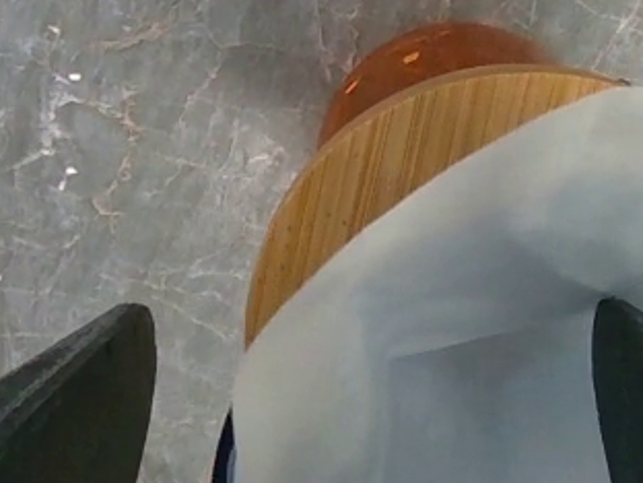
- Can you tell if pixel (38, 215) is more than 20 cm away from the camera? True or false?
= True
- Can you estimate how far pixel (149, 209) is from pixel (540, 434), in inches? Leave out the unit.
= 7.2
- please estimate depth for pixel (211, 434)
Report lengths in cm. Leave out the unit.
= 33.1
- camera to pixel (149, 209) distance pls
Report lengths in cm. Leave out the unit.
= 30.4
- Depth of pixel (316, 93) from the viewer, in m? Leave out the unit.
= 0.289
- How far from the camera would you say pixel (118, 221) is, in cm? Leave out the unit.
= 30.6
